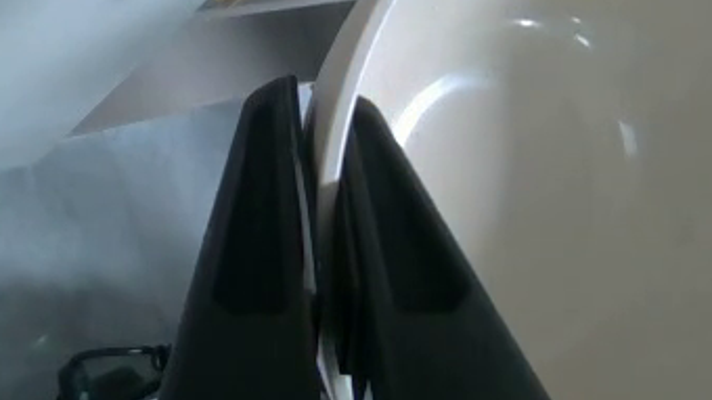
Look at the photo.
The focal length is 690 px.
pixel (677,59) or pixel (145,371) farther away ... Pixel (145,371).
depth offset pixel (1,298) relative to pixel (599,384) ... 51.7 centimetres.
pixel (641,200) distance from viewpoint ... 18.3 centimetres.
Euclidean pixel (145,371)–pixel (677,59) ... 51.5 centimetres.
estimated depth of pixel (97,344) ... 76.0 centimetres.
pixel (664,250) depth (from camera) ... 18.2 centimetres.
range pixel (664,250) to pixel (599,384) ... 3.7 centimetres.
